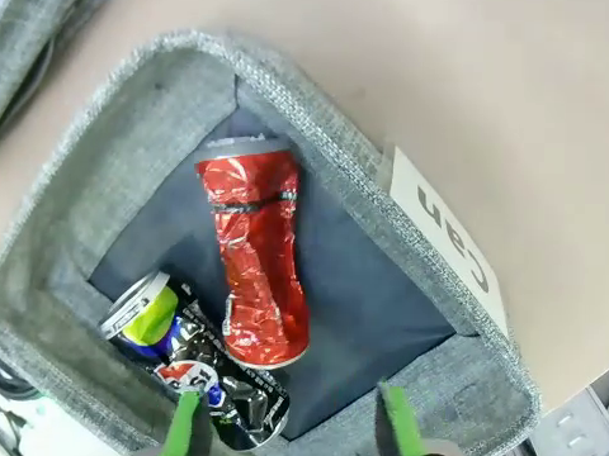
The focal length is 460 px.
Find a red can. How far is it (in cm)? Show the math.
Pixel: (256, 255)
Opposite edges: (243, 138), (281, 366)
Size in the image = sqrt((281 - 243)^2 + (366 - 138)^2) = 231 px
Actual size ≈ 12.9 cm
Distance = focal length * actual size / size in the image = 460 * 12.9 / 231 = 25.7 cm
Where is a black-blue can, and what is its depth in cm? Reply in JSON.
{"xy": [198, 367], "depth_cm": 27.0}
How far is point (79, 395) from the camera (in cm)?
27.3
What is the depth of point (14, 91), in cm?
21.1
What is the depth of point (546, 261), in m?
0.277
